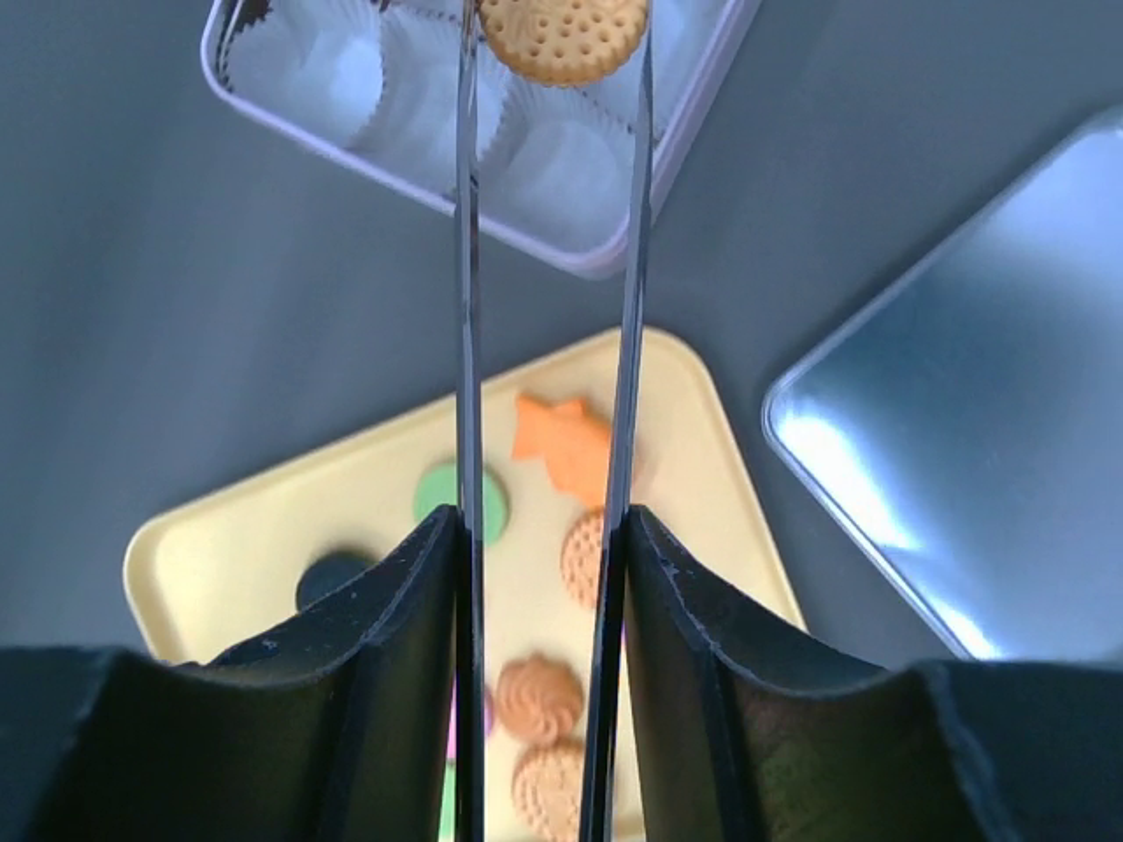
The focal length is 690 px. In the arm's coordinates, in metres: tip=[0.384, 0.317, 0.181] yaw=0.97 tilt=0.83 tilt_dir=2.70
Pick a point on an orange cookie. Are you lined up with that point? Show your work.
Orange cookie: pixel (539, 697)
Spot straight below the gripper: (605, 457)
Error right in the image ≈ -0.030 m
Error up in the image ≈ -0.112 m
Image right, in the arm's axes = (cos(yaw), sin(yaw)) = (cos(0.97), sin(0.97)) = (0.565, 0.825)
Image up, in the arm's axes = (-sin(yaw), cos(yaw)) = (-0.825, 0.565)
Move = error right × image right + error up × image up = -0.030 × (0.565, 0.825) + (-0.112) × (-0.825, 0.565) = (0.075, -0.088) m
Goal = tip + move = (0.384, 0.317) + (0.075, -0.088) = (0.459, 0.229) m
Distance to move = √(0.075² + (-0.088)²) = 0.116 m
Lined up (within 0.02 m)? 0.116 ≥ 0.02, so no
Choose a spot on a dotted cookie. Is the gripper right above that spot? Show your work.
Dotted cookie: pixel (586, 535)
Spot straight below the gripper: (605, 457)
Error right in the image ≈ -0.009 m
Error up in the image ≈ -0.036 m
Image right, in the arm's axes = (cos(yaw), sin(yaw)) = (cos(0.97), sin(0.97)) = (0.565, 0.825)
Image up, in the arm's axes = (-sin(yaw), cos(yaw)) = (-0.825, 0.565)
Move = error right × image right + error up × image up = -0.009 × (0.565, 0.825) + (-0.036) × (-0.825, 0.565) = (0.025, -0.028) m
Goal = tip + move = (0.384, 0.317) + (0.025, -0.028) = (0.409, 0.289) m
Distance to move = √(0.025² + (-0.028)²) = 0.038 m
Lined up (within 0.02 m)? 0.038 ≥ 0.02, so no
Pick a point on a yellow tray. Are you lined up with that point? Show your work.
Yellow tray: pixel (213, 569)
Spot straight below the gripper: (605, 457)
Error right in the image ≈ -0.201 m
Error up in the image ≈ -0.064 m
Image right, in the arm's axes = (cos(yaw), sin(yaw)) = (cos(0.97), sin(0.97)) = (0.565, 0.825)
Image up, in the arm's axes = (-sin(yaw), cos(yaw)) = (-0.825, 0.565)
Move = error right × image right + error up × image up = -0.201 × (0.565, 0.825) + (-0.064) × (-0.825, 0.565) = (-0.061, -0.202) m
Goal = tip + move = (0.384, 0.317) + (-0.061, -0.202) = (0.323, 0.115) m
Distance to move = √((-0.061)² + (-0.202)²) = 0.211 m
Lined up (within 0.02 m)? 0.211 ≥ 0.02, so no
